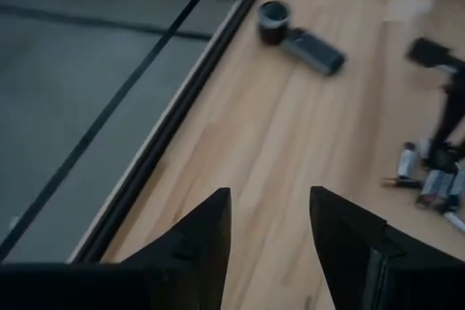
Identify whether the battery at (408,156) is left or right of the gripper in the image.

Right

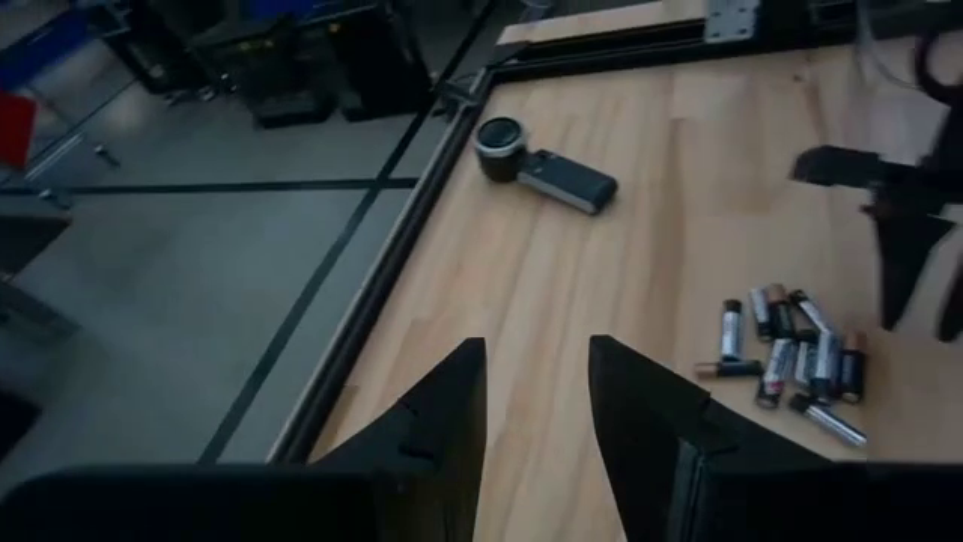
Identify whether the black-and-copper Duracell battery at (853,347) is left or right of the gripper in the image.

Right

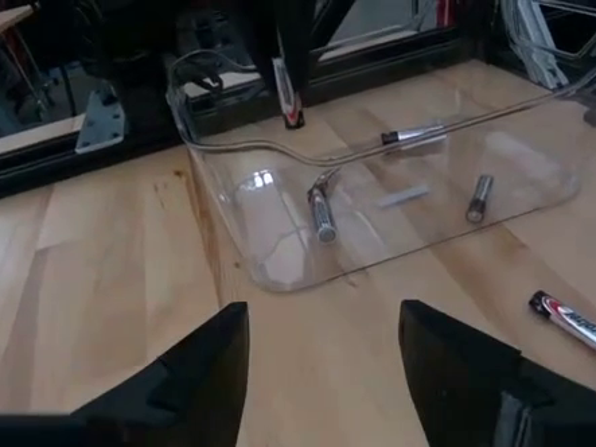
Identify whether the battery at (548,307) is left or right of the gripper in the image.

Right

